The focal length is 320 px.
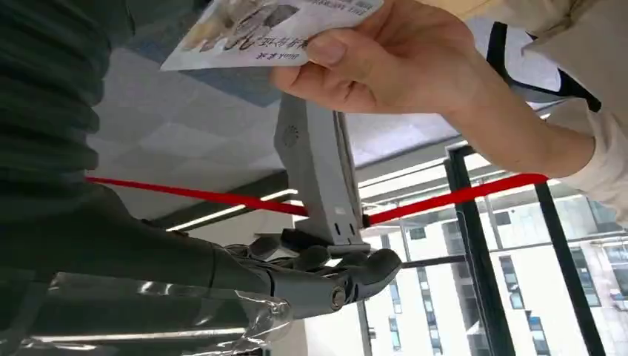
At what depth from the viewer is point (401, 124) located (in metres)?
2.820

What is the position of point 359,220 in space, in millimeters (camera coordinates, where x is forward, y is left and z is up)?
(1413, -198, -177)

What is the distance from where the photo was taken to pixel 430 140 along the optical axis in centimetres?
328.2

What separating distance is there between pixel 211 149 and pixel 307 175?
61.41 inches

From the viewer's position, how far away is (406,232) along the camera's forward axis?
145.09 inches

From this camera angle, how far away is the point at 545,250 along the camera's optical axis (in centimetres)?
282.8

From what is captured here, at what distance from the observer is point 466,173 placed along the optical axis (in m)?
3.406

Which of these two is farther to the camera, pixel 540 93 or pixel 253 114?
pixel 253 114

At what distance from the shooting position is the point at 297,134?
1343 mm

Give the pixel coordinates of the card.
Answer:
(270, 25)

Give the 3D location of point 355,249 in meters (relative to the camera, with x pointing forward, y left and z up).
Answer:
(1.233, -0.158, -0.266)

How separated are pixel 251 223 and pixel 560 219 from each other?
122.28 inches

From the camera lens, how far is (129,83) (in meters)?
1.647

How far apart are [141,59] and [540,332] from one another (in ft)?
11.510

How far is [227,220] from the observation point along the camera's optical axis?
3.946 meters

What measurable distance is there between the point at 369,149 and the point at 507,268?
1701 mm

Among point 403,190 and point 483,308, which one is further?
point 403,190

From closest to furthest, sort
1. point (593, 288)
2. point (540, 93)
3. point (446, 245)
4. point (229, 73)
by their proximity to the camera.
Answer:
point (540, 93), point (229, 73), point (593, 288), point (446, 245)
